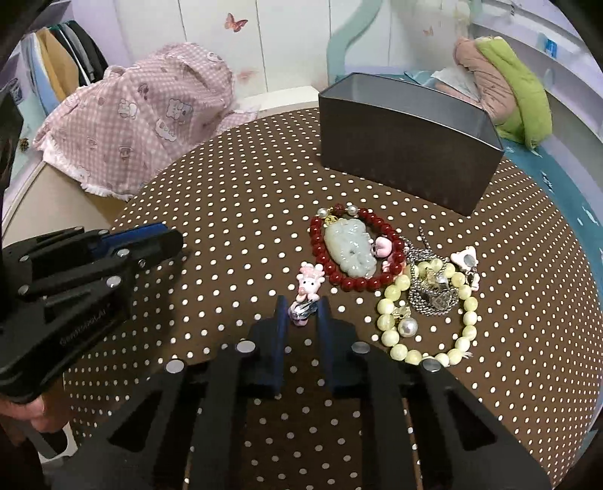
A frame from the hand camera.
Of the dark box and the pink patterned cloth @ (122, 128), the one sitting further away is the pink patterned cloth.
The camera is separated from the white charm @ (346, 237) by 14.8 centimeters.
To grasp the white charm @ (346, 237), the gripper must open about 2.7 centimeters.
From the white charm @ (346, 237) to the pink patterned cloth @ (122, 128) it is 73.1 centimeters.
